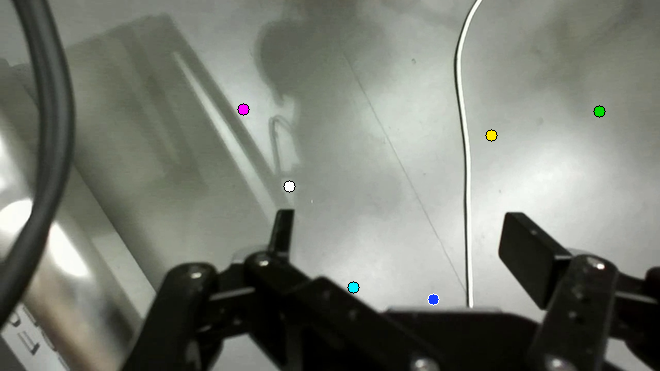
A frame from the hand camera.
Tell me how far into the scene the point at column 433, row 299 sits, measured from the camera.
93.2 centimeters
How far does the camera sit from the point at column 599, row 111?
94.8 centimeters
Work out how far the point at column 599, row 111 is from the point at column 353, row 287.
75.5 centimeters
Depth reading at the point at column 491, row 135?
91.5 centimeters
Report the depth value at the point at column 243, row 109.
81.8 centimeters
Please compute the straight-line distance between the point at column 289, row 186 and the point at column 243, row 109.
19.5 centimeters
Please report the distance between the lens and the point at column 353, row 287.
90.0 centimeters
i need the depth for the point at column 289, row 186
85.3 centimeters
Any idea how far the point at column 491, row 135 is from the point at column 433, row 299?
42.5 centimeters
